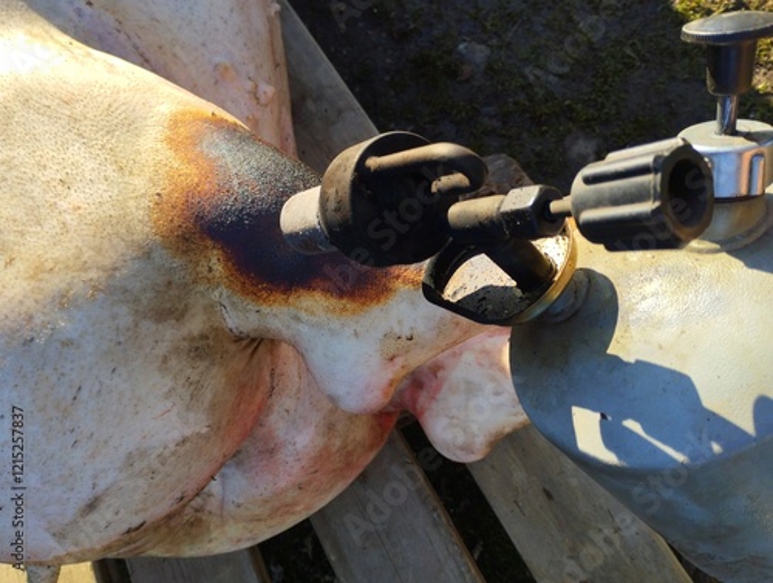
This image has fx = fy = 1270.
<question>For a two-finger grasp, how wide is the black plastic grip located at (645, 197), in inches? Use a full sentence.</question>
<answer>The real-world width of the black plastic grip located at (645, 197) is close to 1.3 in.</answer>
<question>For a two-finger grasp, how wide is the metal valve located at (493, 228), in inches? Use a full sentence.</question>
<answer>The real-world width of the metal valve located at (493, 228) is close to 2.3 in.</answer>
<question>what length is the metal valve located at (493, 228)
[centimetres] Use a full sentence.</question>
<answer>The real-world length of the metal valve located at (493, 228) comes to approximately 15.4 cm.</answer>
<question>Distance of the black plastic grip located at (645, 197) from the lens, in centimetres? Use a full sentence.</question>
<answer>The estimated depth of the black plastic grip located at (645, 197) from the camera is 39.9 cm.</answer>
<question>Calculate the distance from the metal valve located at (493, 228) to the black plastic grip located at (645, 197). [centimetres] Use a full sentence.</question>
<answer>The direct distance between the metal valve located at (493, 228) and the black plastic grip located at (645, 197) works out to 5.7 cm.</answer>
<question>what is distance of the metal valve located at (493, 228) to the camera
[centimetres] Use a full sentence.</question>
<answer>The metal valve located at (493, 228) has a depth from the camera of 43.4 cm.</answer>
